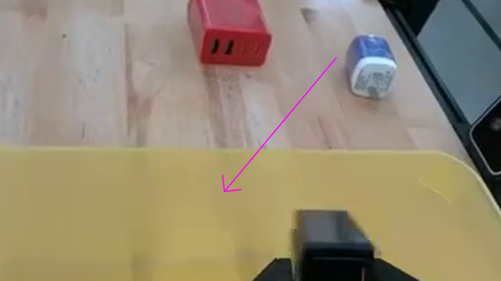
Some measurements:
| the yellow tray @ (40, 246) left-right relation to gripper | left |
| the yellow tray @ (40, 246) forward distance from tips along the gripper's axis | 6 cm |
